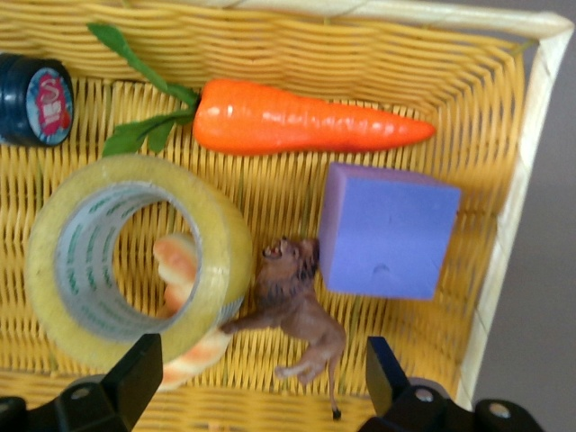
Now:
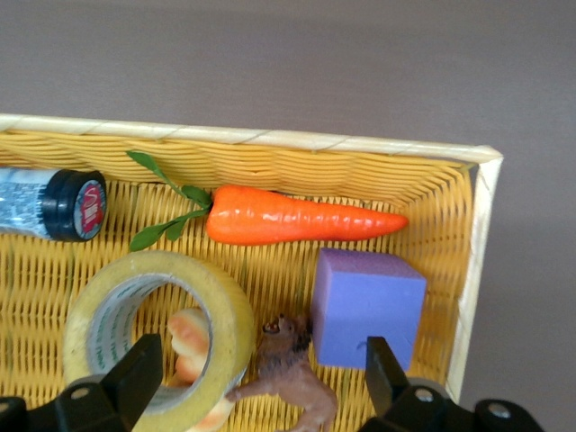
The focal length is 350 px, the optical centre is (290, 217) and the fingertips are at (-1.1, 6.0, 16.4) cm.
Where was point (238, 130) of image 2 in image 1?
out of view
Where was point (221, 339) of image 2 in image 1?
[211, 257]
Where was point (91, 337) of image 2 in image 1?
[59, 257]
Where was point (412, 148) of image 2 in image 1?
[454, 16]
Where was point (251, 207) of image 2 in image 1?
[247, 103]
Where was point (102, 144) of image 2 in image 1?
[53, 10]
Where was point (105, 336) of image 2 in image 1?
[78, 258]
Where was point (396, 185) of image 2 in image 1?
[426, 80]
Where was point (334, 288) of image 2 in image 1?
[348, 199]
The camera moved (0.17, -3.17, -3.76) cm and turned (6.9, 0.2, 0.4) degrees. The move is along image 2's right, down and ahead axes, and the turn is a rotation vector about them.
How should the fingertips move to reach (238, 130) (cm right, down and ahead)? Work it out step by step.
Match in image 1: out of view, so can't triangulate
Estimated depth ≈ 19.7 cm
Right of the camera = (x - centre x) · depth / focal length = (238 - 290) · 19.7 / 350 = -2.9 cm
Down from the camera = (y - centre y) · depth / focal length = (130 - 217) · 19.7 / 350 = -4.9 cm
Offset = (right, down, depth) - fingertips = (-2.9, -4.9, 19.7) - (-1.1, 6.0, 16.4) = (-1.8, -10.9, 3.3) cm
Is that point where the fingertips would close? no
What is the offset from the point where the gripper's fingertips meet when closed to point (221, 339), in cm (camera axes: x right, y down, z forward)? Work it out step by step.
Match in image 1: (211, 257)
Lens distortion: small
Corrected for the turn = (211, 257) rotated by (-6.9, -0.2, -0.4) degrees = (208, 301)
Parallax in y = 301 - 339 = -38 px
Pixels from centre = 301 - 217 = 84 px
Depth = (focal length · move down - pixels from centre · move ahead) / parallax = (350 · (-3.17) - 84 · (-3.76)) / (-38) = (-1109.5 - (-315.84)) / (-38) = -793.66 / (-38) = 20.9 cm
Right of the camera = (x - centre x) · depth / focal length = (221 - 290) · 20.9 / 350 = -4.1 cm
Down from the camera = (y - centre y) · depth / focal length = (339 - 217) · 20.9 / 350 = 7.3 cm
Offset = (right, down, depth) - fingertips = (-4.1, 7.3, 20.9) - (-1.1, 6.0, 16.4) = (-3.0, 1.3, 4.5) cm
Is that point where the fingertips would close? no
